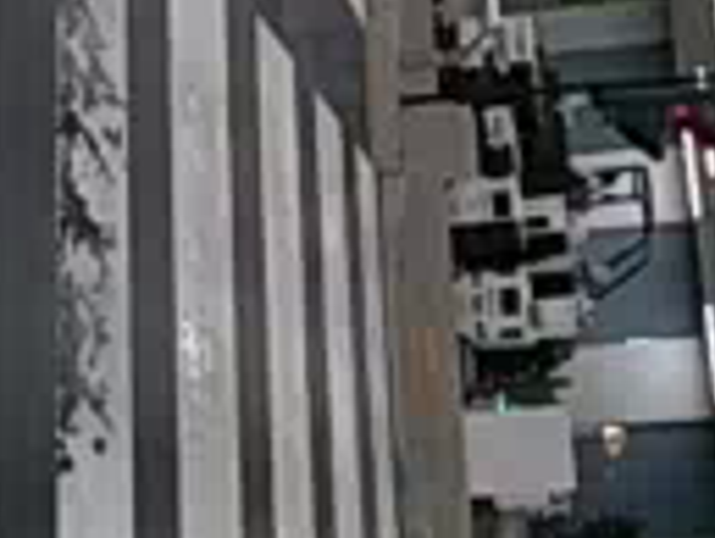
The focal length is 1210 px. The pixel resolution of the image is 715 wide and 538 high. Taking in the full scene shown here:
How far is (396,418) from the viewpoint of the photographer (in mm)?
6702

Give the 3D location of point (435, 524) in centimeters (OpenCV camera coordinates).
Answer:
(43.9, 144.5, 700.2)

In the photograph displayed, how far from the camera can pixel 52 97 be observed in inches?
99.84

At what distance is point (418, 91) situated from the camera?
708.0 centimetres

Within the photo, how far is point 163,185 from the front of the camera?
3.188 metres

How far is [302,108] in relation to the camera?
16.395 feet

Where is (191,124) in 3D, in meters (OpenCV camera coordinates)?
(-0.485, -0.424, 3.484)

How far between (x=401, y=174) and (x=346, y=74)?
3.602 ft

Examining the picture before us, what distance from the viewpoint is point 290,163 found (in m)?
4.680

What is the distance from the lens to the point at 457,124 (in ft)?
23.101

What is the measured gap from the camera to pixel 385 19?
6916 millimetres

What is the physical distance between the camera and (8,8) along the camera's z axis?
93.14 inches

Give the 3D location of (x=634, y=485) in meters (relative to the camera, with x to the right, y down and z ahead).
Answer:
(3.372, 2.612, 14.945)

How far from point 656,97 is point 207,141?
12.030 feet

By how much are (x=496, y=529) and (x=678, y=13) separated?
7.063 m
